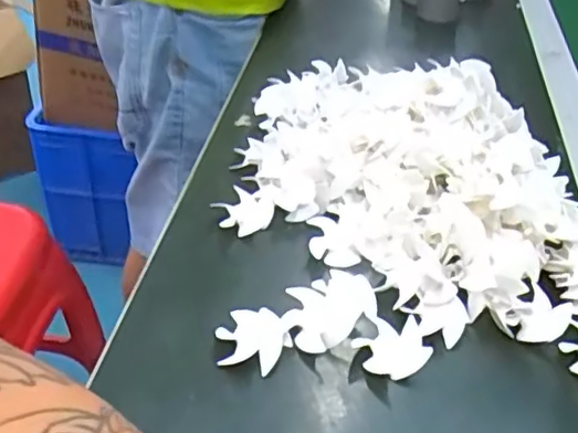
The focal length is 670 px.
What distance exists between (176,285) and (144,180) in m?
0.429

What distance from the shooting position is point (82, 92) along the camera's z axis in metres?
1.210

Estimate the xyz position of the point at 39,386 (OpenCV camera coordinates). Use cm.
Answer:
(-10.1, 6.8, 27.6)

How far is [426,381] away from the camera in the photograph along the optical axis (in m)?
0.373

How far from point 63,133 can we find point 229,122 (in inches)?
30.89

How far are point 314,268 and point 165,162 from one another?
41.6 centimetres

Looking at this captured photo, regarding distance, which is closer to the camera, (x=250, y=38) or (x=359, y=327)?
(x=359, y=327)

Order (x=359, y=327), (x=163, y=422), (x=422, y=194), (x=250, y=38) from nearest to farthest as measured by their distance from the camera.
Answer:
(x=163, y=422), (x=359, y=327), (x=422, y=194), (x=250, y=38)

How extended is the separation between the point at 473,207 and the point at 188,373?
205 millimetres

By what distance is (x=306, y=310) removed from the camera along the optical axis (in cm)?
39.6

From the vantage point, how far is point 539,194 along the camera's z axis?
43.7 centimetres

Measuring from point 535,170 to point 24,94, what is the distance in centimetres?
123.7

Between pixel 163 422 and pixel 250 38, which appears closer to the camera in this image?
pixel 163 422

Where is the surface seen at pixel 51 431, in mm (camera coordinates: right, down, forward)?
(-91, 82, 261)

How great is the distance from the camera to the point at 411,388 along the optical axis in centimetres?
36.9

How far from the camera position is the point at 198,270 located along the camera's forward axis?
1.459 ft

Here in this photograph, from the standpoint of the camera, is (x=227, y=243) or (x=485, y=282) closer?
(x=485, y=282)

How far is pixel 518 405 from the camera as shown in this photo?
1.178ft

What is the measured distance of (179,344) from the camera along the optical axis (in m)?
0.394

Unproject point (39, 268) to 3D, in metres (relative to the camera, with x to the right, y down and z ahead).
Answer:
(-0.312, 0.066, 0.857)

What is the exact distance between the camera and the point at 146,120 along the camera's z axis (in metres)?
0.793

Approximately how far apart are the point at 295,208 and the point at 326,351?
0.125 metres

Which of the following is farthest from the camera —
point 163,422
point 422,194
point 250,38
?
point 250,38
